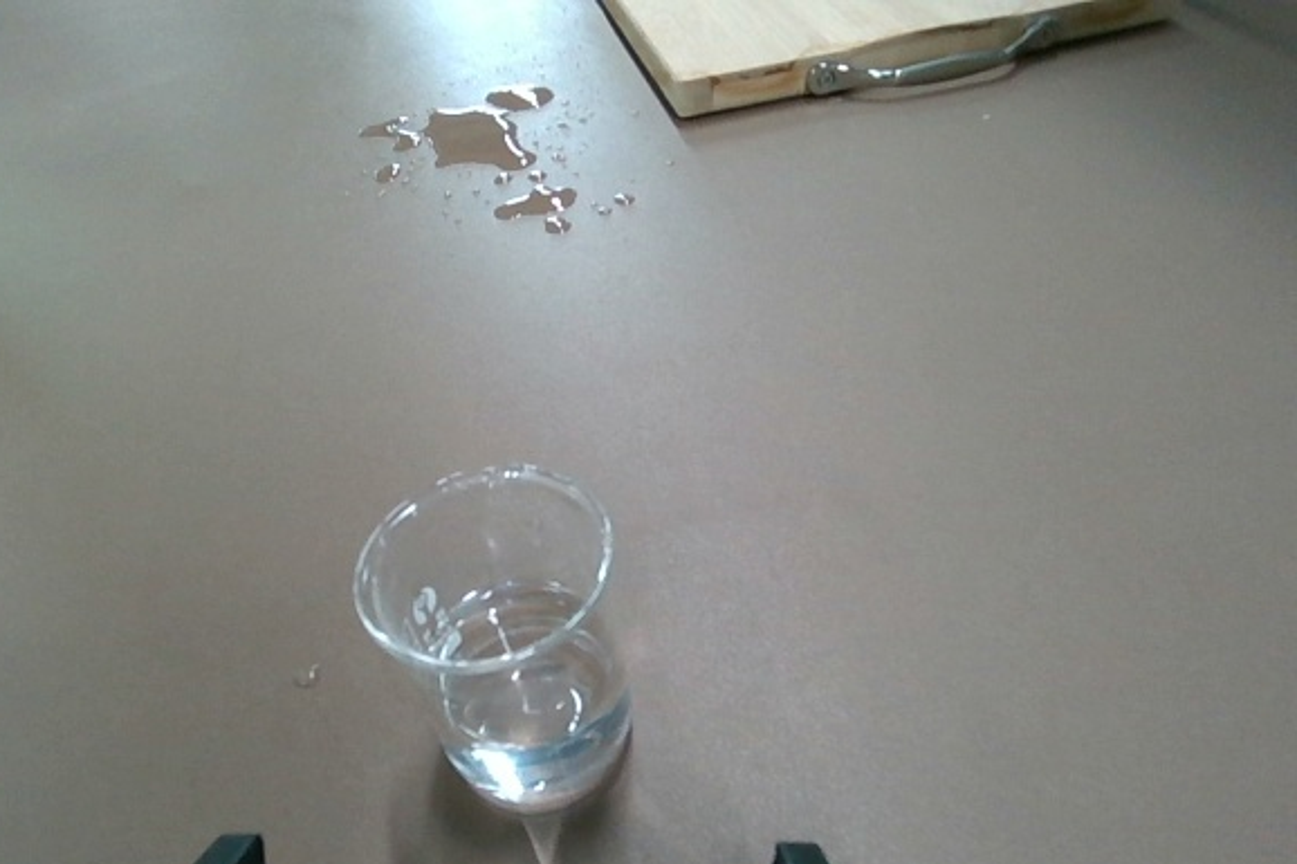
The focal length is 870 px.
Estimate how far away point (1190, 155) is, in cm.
32.6
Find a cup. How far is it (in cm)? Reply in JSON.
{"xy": [481, 582], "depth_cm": 21.6}
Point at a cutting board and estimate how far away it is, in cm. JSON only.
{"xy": [716, 54], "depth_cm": 39.8}
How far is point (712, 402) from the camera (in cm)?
26.9
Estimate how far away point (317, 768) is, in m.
0.203
